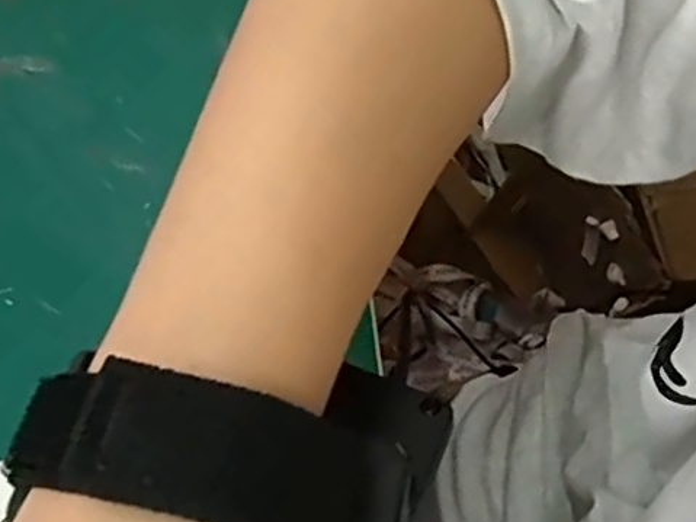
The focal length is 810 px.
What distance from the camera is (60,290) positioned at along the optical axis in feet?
0.966

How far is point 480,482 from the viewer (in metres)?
0.457

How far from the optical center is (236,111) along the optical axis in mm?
166

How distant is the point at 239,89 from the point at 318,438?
0.075 meters

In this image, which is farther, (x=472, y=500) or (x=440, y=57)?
(x=472, y=500)

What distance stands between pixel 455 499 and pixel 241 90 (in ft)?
1.137

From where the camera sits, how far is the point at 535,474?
1.429ft

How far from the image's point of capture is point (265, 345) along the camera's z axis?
13.9cm

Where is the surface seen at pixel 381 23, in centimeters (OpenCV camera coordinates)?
(0.7, -4.8, 16.2)

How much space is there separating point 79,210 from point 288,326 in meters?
0.190

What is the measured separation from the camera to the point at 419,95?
16.1cm

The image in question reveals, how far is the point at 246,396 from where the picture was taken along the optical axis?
0.436 feet

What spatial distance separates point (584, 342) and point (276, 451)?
0.366 metres

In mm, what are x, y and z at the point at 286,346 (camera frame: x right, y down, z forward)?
(-11, 15, 141)

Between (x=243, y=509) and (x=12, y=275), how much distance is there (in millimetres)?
204

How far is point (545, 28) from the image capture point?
19.0 centimetres

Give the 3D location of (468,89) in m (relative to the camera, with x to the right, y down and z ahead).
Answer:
(0.025, -0.036, 0.167)

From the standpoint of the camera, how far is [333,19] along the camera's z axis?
162 millimetres

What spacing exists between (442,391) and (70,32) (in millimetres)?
454
